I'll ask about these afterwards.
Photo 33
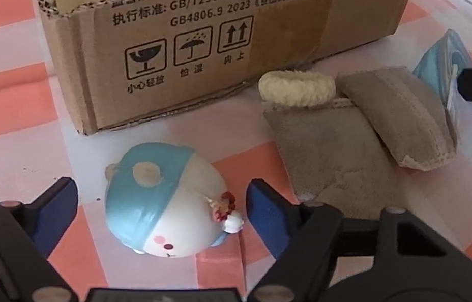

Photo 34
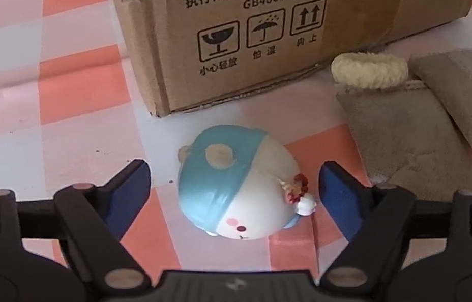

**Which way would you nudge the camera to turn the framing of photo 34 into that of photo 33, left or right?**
right

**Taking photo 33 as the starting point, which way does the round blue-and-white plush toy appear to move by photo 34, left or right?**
right

